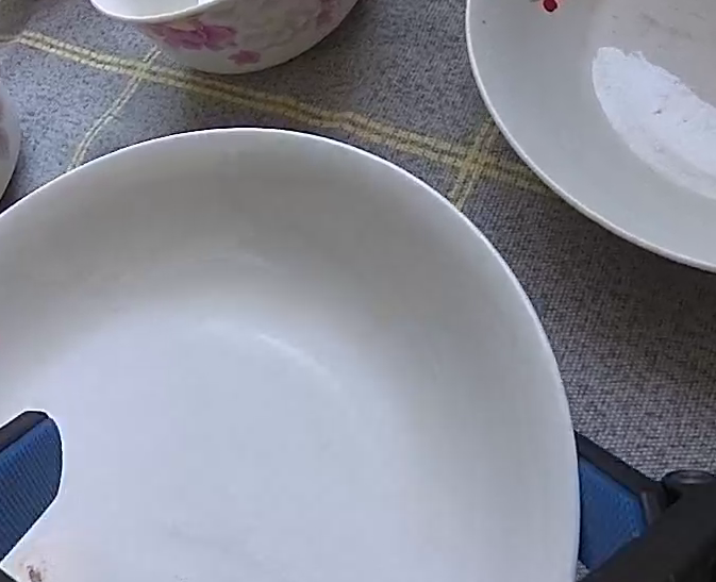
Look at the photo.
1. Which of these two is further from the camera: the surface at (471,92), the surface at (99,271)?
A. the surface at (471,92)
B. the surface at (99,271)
A
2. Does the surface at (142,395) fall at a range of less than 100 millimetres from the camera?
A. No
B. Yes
A
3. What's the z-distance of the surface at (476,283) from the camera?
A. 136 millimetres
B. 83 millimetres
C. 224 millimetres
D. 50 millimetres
A
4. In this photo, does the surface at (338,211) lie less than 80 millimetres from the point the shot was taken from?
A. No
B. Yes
A
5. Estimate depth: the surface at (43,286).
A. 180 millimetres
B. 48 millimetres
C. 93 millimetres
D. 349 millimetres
A
